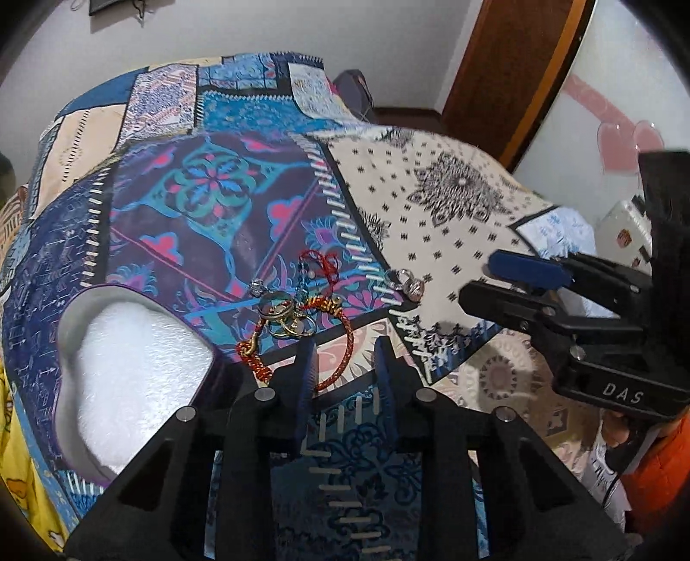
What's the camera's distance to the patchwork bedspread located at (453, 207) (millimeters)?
212 millimetres.

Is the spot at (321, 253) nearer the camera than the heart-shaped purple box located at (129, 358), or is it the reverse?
The heart-shaped purple box located at (129, 358).

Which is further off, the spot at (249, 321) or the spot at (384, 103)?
The spot at (384, 103).

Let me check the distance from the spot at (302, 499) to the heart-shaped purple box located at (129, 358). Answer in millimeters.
105 millimetres.

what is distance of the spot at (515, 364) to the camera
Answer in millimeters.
145 millimetres.

